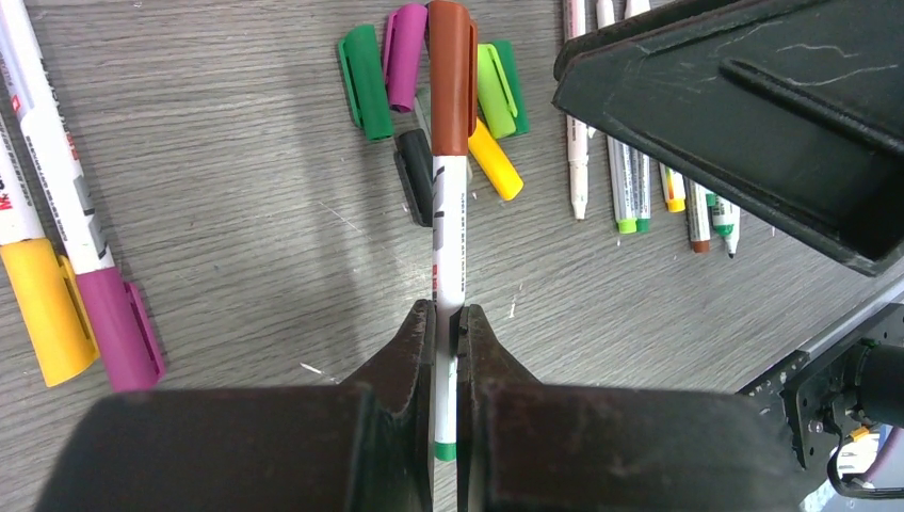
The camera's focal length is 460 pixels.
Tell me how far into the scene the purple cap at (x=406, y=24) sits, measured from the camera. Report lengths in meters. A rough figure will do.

0.18 m.

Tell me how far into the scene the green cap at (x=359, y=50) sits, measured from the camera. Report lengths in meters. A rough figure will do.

0.17 m.

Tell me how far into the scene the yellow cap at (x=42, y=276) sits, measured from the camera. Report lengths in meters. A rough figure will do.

0.13 m.

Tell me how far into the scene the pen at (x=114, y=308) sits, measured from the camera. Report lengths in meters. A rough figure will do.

0.14 m.

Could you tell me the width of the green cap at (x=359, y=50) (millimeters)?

About 14 mm.

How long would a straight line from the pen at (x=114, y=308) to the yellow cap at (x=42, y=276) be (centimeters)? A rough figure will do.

Roughly 2 cm.

